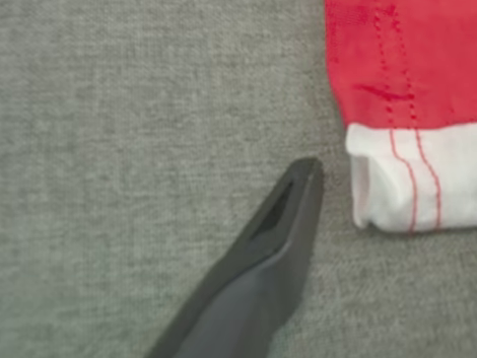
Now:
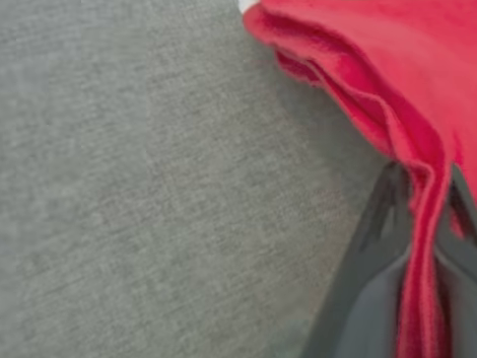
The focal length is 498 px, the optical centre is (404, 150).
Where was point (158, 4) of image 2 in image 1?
out of view
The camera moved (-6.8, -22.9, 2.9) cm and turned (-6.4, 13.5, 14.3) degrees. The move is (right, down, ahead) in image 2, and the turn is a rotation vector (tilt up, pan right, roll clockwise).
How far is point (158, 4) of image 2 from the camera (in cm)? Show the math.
In image 1: out of view, so can't triangulate
Depth ≈ 16.7 cm
